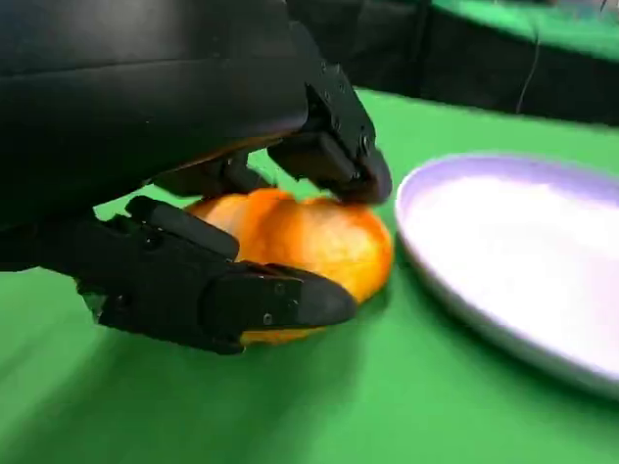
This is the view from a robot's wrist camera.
the orange-and-cream bread roll at 310,241 or the point at 444,108 nearer to camera
Closer: the orange-and-cream bread roll at 310,241
How far away from the viewer does the point at 408,36 sit?
Somewhere near 78.4 centimeters.
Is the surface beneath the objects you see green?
Yes, the surface is bright green.
Which would the camera see as farther away: the point at 210,338 or the point at 371,263?
The point at 371,263.
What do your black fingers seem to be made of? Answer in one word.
Plastic
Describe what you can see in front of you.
Black robotic fingers reach in from the left, around a rounded orange and cream item that looks like a bread roll. To the right is a pale dish with a lilac rim, partly cut off by the edge of the view. Everything rests on a bright green surface, with a dark strip in the background.
